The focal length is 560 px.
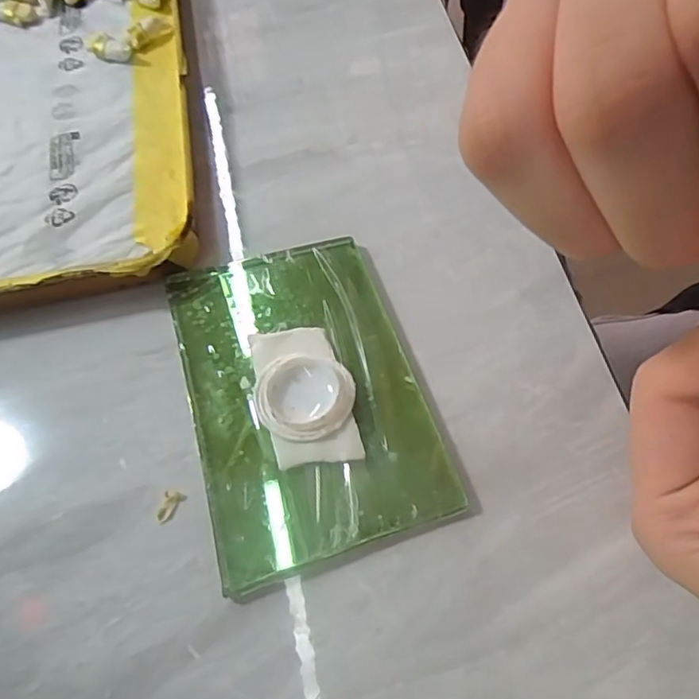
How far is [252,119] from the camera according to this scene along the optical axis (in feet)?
0.789

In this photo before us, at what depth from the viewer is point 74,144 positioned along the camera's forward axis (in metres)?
0.235

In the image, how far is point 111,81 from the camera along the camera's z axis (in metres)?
0.252

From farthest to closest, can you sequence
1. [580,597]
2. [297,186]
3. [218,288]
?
1. [297,186]
2. [218,288]
3. [580,597]

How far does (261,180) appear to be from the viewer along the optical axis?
22.3 centimetres

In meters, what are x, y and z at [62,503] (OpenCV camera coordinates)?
(-0.081, 0.045, 0.166)

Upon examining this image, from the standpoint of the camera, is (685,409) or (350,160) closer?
(685,409)

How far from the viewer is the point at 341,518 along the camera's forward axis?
0.490 ft

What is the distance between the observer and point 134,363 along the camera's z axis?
18.8 centimetres

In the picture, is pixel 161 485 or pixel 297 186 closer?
pixel 161 485

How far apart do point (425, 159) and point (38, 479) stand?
169 millimetres

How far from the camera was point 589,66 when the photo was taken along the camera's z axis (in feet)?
0.248

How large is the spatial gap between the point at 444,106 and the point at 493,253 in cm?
7.1

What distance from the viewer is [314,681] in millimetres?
134

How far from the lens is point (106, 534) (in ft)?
0.524

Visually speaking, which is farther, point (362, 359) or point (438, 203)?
point (438, 203)

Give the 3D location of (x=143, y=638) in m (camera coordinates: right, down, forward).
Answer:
(-0.053, 0.075, 0.145)

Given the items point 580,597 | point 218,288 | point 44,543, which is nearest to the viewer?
point 580,597

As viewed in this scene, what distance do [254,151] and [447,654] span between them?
0.627ft

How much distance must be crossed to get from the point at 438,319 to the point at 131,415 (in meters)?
0.101

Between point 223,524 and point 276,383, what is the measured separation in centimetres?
4.3

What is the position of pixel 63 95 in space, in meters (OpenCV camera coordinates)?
(-0.110, -0.097, 0.250)

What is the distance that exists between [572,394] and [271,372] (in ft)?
0.302
